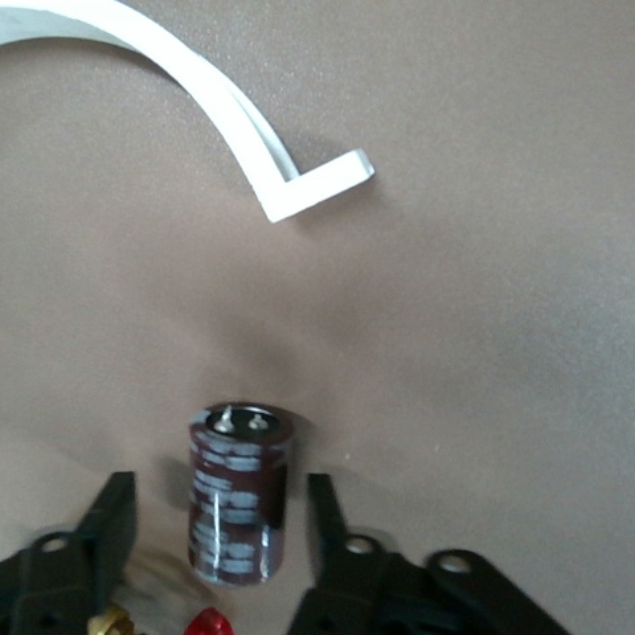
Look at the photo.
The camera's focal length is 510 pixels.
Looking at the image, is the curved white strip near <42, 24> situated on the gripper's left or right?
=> left
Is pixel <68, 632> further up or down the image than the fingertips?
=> down
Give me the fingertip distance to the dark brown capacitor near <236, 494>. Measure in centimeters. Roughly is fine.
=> 3 cm
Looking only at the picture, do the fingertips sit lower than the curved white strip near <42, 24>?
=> yes
